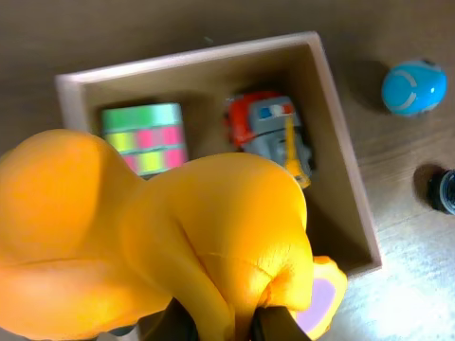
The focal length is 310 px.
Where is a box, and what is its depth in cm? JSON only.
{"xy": [195, 79], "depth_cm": 25.7}
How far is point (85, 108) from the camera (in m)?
0.213
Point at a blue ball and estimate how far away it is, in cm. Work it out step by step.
Pixel: (414, 85)
Edge pixels: (414, 61), (414, 114)
Size in the image = 114 - 61 = 53 px
Real size ≈ 5.3 cm
Depth = focal length * real size / size in the image = 310 * 5.3 / 53 = 31.0 cm
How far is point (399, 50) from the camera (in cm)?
36.7
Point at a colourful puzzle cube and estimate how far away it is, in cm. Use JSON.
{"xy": [143, 132], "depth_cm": 24.6}
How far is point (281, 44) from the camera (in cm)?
23.1
